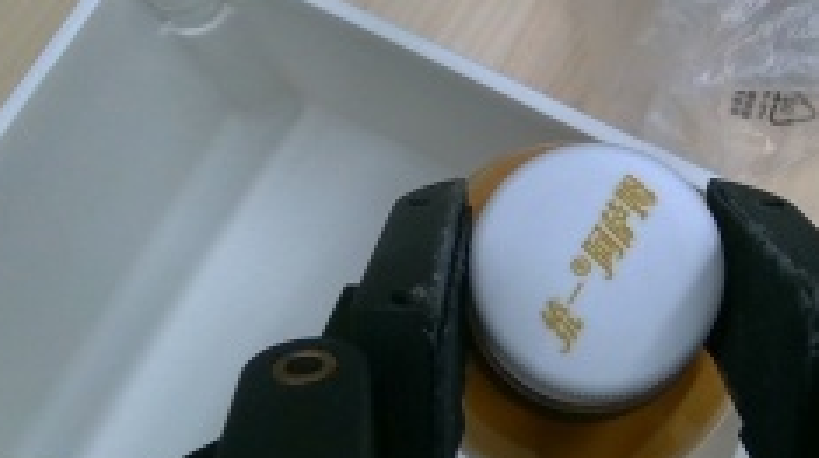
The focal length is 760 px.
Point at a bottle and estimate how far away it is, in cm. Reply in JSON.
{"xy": [596, 396], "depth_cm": 8.7}
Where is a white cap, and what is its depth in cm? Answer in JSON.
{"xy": [596, 246], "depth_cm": 9.1}
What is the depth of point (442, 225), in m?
0.09
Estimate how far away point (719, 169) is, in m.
0.26
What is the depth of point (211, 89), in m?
0.25
